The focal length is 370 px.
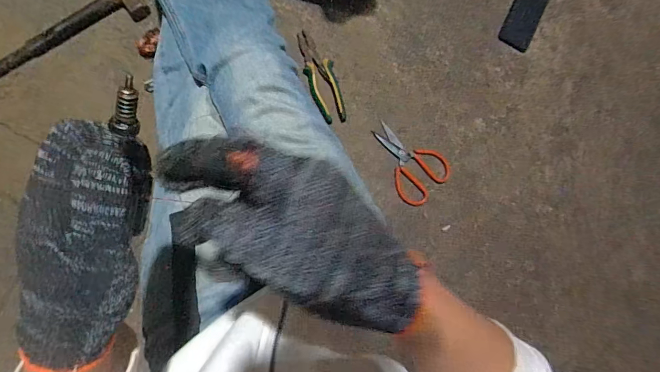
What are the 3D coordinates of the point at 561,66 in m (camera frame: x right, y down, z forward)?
(0.494, -0.254, 0.792)

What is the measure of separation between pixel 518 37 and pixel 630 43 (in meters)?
0.21

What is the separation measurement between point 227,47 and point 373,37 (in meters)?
0.38

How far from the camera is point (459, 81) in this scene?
2.615ft

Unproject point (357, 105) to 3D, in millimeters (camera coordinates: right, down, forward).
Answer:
(57, -167, 776)

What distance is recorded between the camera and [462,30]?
0.79 metres

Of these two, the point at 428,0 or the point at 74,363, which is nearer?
the point at 74,363

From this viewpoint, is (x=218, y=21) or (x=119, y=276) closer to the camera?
(x=119, y=276)

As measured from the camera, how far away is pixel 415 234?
2.730ft

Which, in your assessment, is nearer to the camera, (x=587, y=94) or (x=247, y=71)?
(x=247, y=71)

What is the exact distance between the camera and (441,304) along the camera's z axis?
32.2cm

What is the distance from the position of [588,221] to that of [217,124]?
0.84 metres

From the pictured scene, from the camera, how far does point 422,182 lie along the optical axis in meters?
0.80

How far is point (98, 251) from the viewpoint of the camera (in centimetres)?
18.9

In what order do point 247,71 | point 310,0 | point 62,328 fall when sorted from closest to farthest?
point 62,328 < point 247,71 < point 310,0

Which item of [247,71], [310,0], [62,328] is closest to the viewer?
[62,328]

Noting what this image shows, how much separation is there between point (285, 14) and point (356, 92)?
215 mm

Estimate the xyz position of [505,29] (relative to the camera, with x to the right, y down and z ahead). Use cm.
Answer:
(37.2, -33.1, 78.6)

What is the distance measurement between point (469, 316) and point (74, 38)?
0.83 meters

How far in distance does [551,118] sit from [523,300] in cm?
39.9

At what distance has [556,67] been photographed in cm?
79.6

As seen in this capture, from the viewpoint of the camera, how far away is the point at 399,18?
0.78 m

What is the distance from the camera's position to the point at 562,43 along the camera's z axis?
0.78 metres
